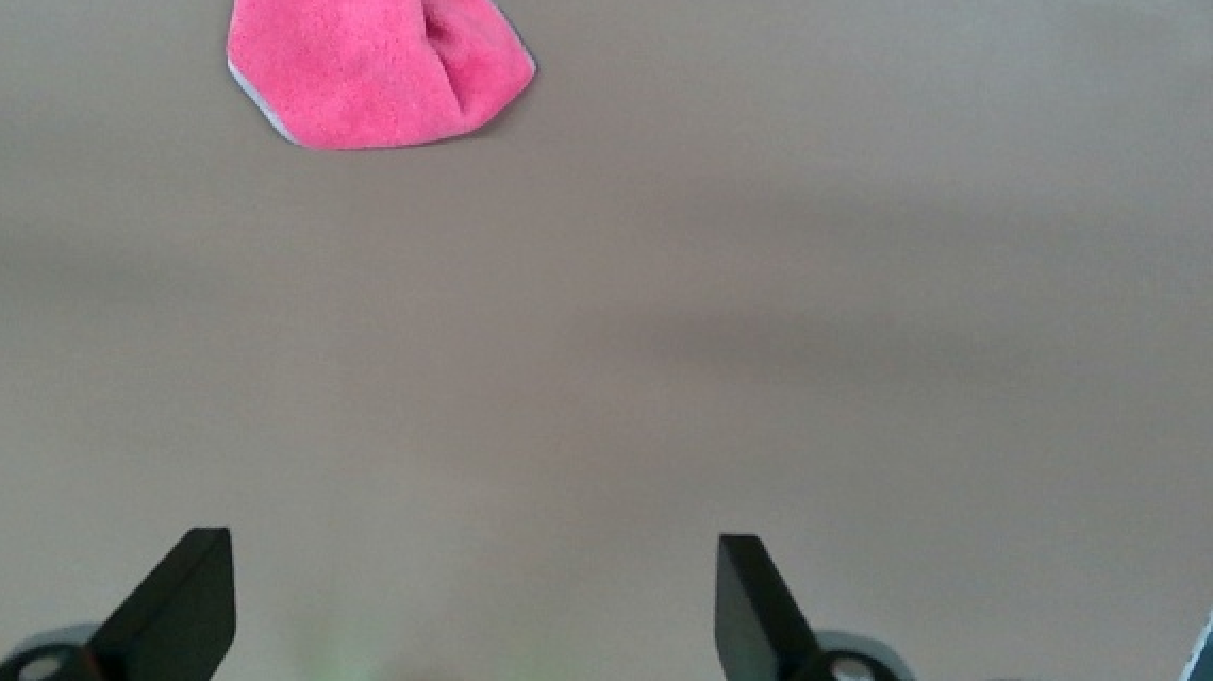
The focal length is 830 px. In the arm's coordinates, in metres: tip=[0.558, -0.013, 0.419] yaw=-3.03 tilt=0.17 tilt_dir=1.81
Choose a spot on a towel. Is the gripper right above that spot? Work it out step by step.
Towel: at (369, 43)
Where the gripper would land: (502, 168)
Gap right in the image ≈ -0.081 m
Gap up in the image ≈ 0.086 m
Image right, in the arm's axes = (cos(yaw), sin(yaw)) = (cos(-3.03), sin(-3.03)) = (-0.994, -0.111)
Image up, in the arm's axes = (-sin(yaw), cos(yaw)) = (0.111, -0.994)
Move = gap right * image right + gap up * image up = -0.081 * (-0.994, -0.111) + 0.086 * (0.111, -0.994) = (0.090, -0.076) m
New position = tip + move = (0.558, -0.013) + (0.090, -0.076) = (0.648, -0.089) m
Length of the move = sqrt(0.090^2 + (-0.076)^2) = 0.118 m
Lined up (within 0.02 m)? 0.118 >= 0.02, so no
